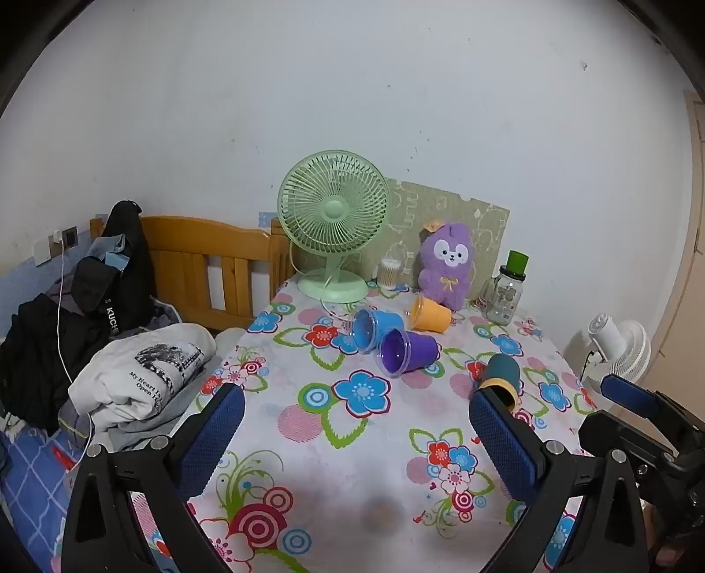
Q: The surface at (272, 468) and the surface at (335, 471): distance? (Unit: centimeters)
A: approx. 7.0 centimeters
Q: Find the distance between the surface at (237, 188) and the camera. (Unit: centimeters)
A: approx. 66.7 centimeters
Q: What's the distance from my viewpoint to the surface at (326, 477)? (Unit: centimeters)
A: approx. 25.1 centimeters
